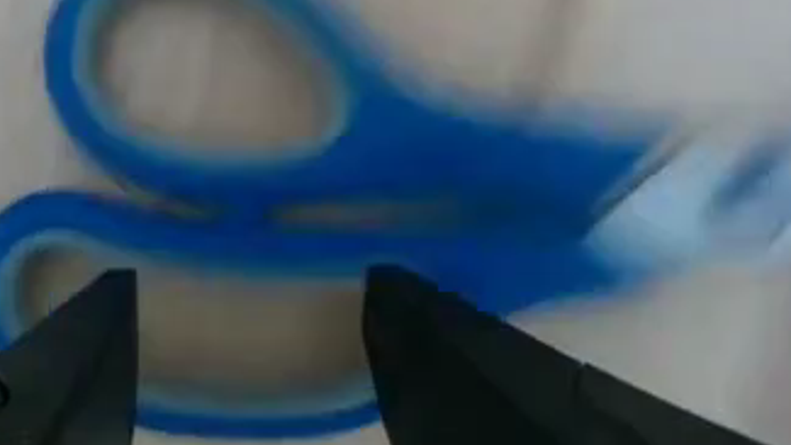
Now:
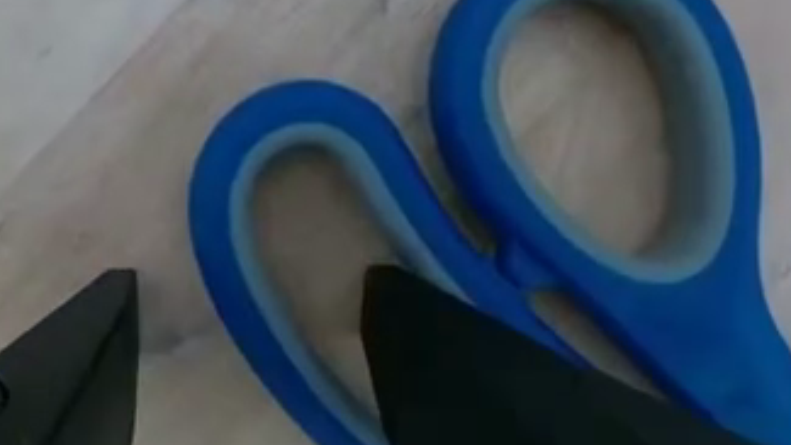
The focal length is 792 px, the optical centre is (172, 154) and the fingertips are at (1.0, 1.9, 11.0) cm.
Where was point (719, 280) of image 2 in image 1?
[386, 95]
